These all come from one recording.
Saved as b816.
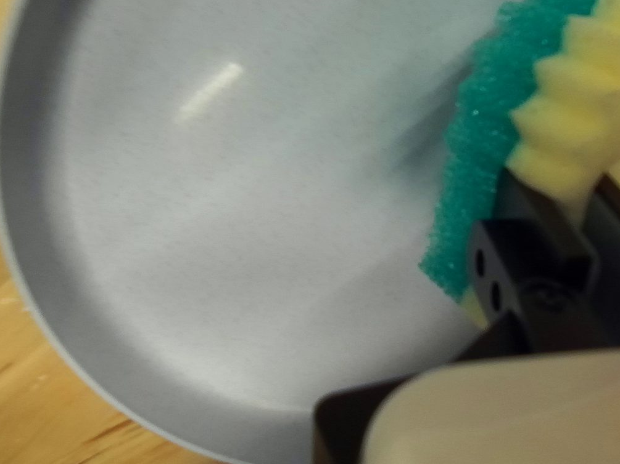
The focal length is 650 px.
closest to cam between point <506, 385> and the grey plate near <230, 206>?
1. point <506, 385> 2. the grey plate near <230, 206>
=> 1.
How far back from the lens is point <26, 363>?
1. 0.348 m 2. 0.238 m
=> 2.
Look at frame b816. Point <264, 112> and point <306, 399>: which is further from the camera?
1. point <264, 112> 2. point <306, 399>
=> 2.
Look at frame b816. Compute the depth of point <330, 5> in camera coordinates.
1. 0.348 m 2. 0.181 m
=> 2.
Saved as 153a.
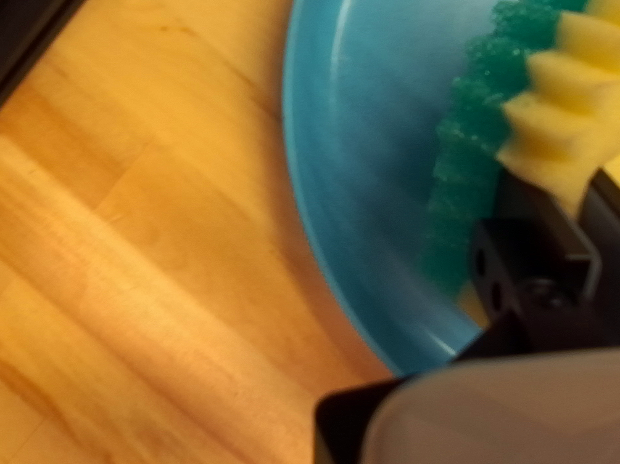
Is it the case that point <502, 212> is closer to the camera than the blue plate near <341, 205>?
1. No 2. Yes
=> 2.
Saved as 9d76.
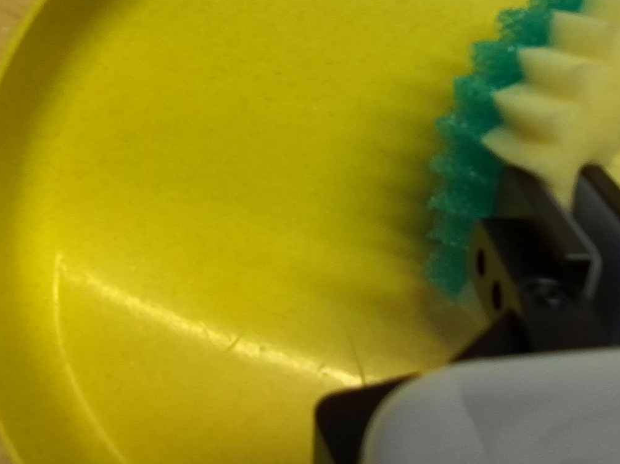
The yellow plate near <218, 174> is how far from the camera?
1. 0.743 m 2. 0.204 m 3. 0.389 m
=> 2.
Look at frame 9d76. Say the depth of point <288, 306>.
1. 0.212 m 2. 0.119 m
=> 1.
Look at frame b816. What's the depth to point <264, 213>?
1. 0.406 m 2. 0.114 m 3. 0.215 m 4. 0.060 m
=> 3.
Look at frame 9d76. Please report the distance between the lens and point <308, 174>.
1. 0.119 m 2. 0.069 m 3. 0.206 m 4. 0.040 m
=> 3.
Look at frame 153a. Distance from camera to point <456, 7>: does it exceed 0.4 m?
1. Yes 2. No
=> 2.
